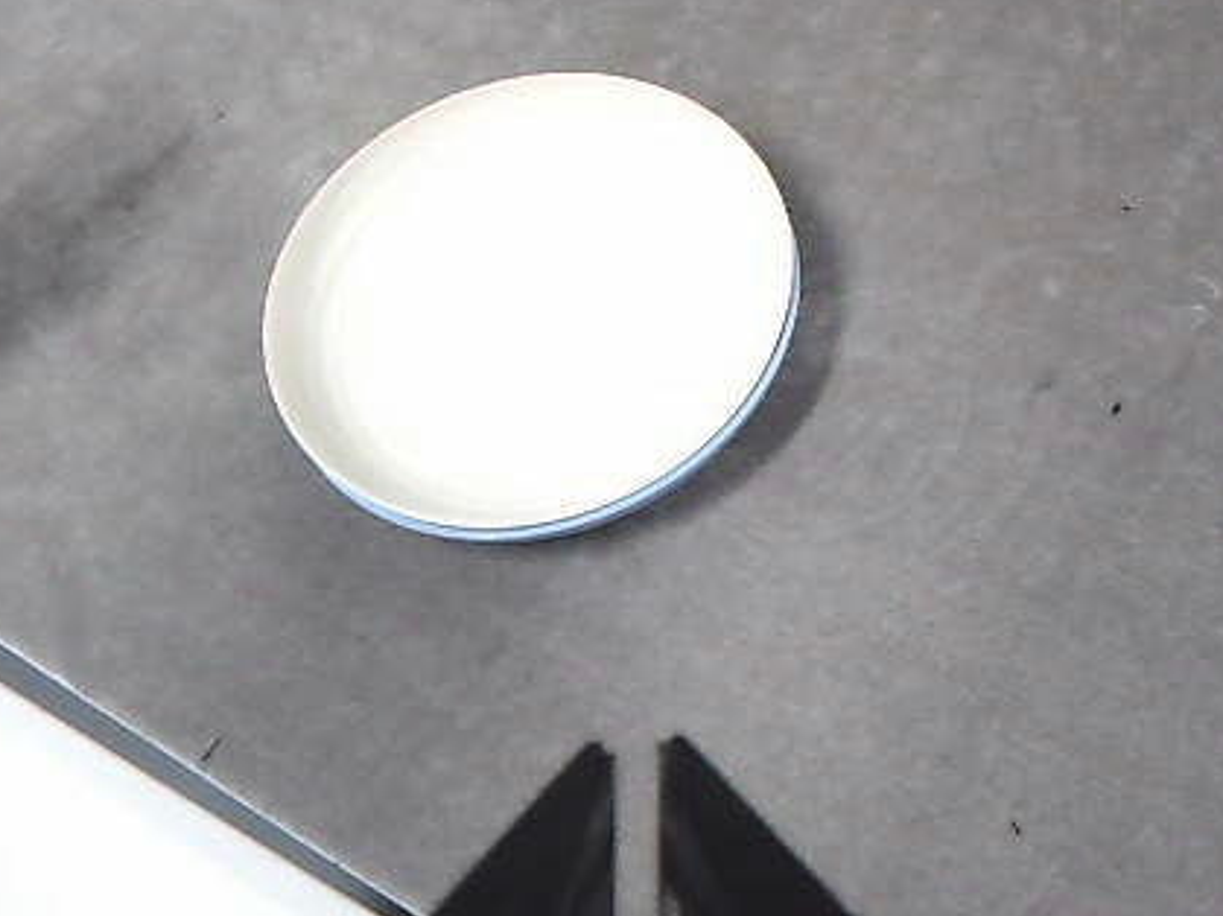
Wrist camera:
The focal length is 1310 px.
Operator: What does the white plate measure across? I need it in m.
Robot: 0.199
Operator: What is the depth value of the white plate? I need it in m.
Robot: 0.511
